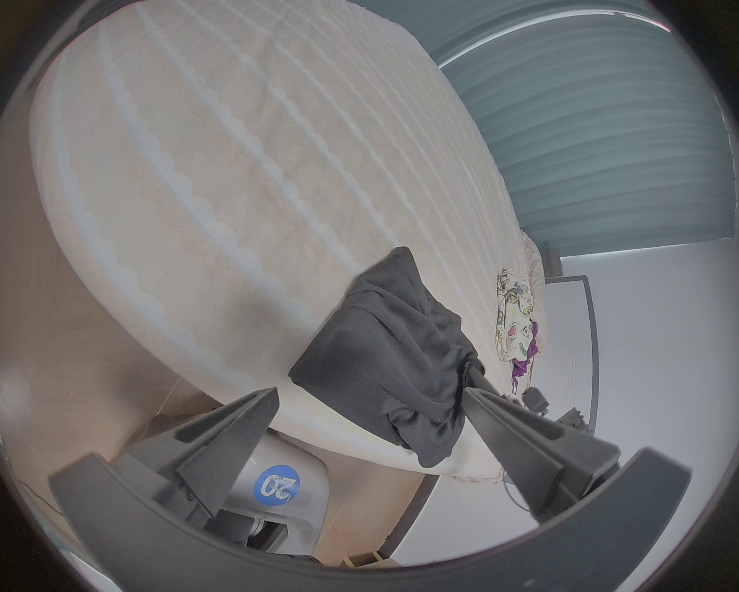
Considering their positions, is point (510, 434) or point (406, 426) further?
point (406, 426)

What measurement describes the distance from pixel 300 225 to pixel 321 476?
518 millimetres

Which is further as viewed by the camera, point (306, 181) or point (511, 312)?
point (511, 312)

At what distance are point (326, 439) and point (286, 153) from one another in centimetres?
30.2

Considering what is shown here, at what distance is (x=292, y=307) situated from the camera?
0.544ft

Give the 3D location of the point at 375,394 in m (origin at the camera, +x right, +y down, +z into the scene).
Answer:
(0.008, 0.102, 0.195)

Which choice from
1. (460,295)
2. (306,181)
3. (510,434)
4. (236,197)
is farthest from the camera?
(460,295)

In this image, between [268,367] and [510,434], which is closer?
[510,434]

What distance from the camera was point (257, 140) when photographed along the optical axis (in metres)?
0.147

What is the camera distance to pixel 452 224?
1.262 ft

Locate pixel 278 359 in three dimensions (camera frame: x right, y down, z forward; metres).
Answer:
(-0.074, 0.053, 0.153)

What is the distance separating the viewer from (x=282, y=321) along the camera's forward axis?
15.9 centimetres

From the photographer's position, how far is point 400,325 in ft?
0.695

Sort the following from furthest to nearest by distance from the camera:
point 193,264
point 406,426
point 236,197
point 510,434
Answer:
point 406,426 > point 236,197 > point 193,264 > point 510,434

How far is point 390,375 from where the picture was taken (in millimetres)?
198

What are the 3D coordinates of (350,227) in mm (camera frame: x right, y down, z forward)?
(-20, -76, 215)

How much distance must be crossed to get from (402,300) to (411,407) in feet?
0.427

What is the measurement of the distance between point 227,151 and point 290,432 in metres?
0.268

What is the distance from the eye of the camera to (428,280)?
30.6 cm

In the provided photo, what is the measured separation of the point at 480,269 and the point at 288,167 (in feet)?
1.581

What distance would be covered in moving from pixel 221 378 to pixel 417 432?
233mm

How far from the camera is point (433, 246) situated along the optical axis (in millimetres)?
326

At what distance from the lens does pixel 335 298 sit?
0.196 meters
